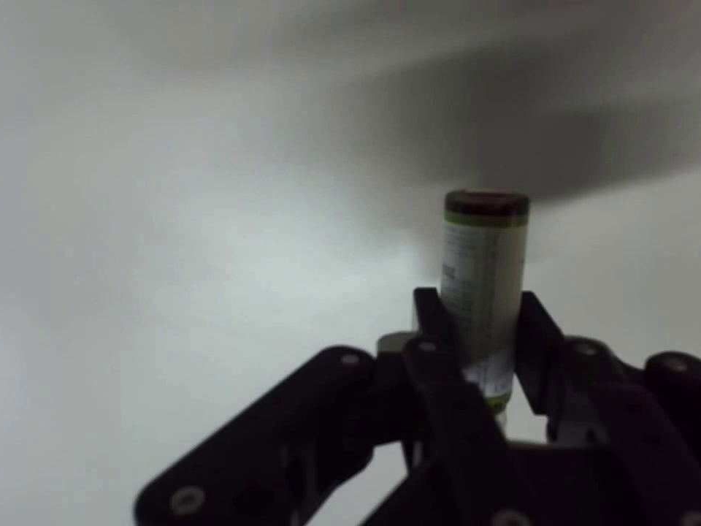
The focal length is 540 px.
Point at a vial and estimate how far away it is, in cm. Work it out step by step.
Position in the image: (486, 256)
Edge pixels: (444, 304), (518, 310)
Span in pixels = √((518 − 444)² + (310 − 304)²) = 74 px
Physical span ≈ 2.2 cm
Depth = focal length × physical span / span in pixels = 540 × 2.2 / 74 = 16.1 cm
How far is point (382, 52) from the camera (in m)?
0.215
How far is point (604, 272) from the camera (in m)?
0.242
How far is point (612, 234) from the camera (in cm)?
23.6
